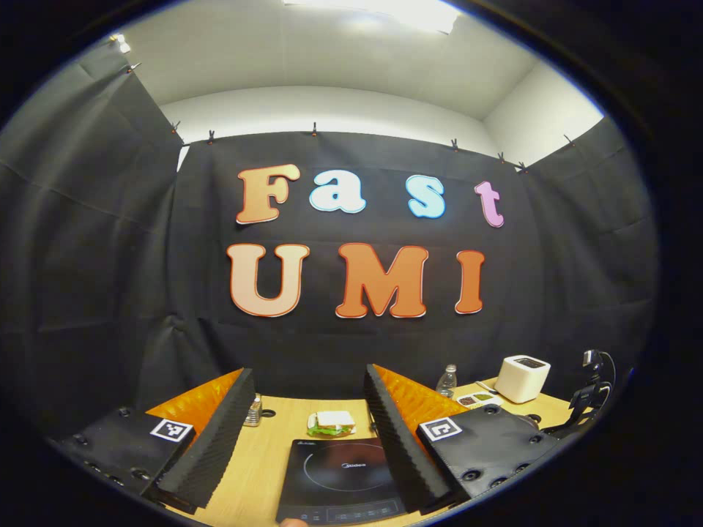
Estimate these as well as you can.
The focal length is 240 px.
| camera range to the spot at column 277, row 389 (cm) | 77 |
| the spot at column 190, row 368 distance from viewpoint (cm) | 70 |
| the spot at column 430, row 424/the spot at column 348, row 285 closer to camera | spot at column 430, row 424 |
| the spot at column 426, row 350 camera range (cm) | 82 |
| the spot at column 348, row 285 to the spot at column 190, row 368 straight line (cm) | 76 |
| the spot at column 398, row 213 ↔ the spot at column 259, row 252 distance (cm) | 56 |
| depth of the spot at column 259, row 252 (cm) | 82 |
